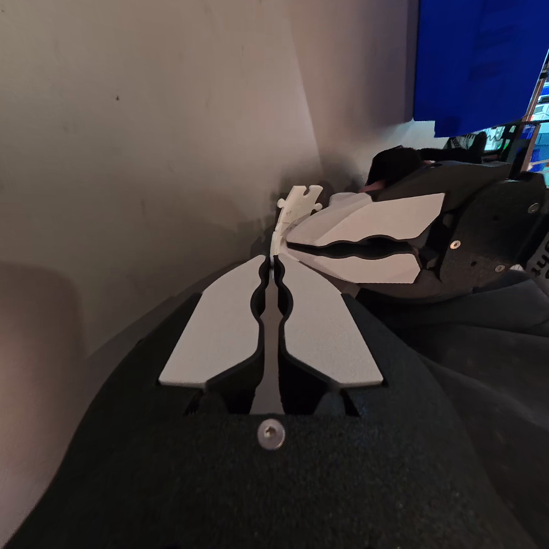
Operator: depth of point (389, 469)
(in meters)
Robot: It's roughly 0.044 meters from the lens.
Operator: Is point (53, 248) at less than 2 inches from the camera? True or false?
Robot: False.
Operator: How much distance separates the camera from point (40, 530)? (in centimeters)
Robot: Approximately 4.0 centimeters.
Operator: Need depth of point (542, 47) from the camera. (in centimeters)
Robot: Its depth is about 18.9 centimeters.
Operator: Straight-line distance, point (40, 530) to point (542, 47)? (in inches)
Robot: I'd say 14.9 inches.
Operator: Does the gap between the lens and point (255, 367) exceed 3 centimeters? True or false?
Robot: True.
